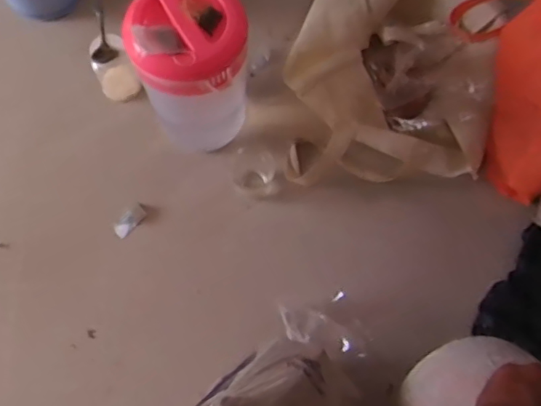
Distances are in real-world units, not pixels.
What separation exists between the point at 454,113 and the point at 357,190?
189mm

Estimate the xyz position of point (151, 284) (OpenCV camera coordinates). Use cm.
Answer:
(-17.7, 11.8, 82.8)

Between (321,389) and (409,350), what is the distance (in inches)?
6.94

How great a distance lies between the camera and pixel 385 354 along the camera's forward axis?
2.537 feet

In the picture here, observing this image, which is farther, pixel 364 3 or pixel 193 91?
pixel 364 3

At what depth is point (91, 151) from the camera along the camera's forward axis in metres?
0.882

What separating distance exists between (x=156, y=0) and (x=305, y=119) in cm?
30.6

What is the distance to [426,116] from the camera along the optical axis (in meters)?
0.874

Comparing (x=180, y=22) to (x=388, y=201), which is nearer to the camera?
(x=180, y=22)

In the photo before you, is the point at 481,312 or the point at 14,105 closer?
the point at 481,312

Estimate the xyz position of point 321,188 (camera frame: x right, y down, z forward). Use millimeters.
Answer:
(78, -23, 846)

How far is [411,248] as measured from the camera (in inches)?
33.52

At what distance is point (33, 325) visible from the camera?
803 mm

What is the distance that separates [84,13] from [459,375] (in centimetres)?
87.2

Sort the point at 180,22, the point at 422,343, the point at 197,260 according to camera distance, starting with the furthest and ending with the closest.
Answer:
the point at 197,260
the point at 422,343
the point at 180,22

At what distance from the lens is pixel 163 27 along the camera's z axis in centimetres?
64.5

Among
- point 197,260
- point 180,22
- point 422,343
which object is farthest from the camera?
point 197,260

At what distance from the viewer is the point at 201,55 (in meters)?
0.635

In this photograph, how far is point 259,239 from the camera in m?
0.852

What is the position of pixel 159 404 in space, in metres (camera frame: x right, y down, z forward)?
(-0.155, 0.277, 0.793)

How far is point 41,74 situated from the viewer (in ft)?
3.050

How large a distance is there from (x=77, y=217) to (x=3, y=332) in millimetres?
189

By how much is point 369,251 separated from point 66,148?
0.511 metres
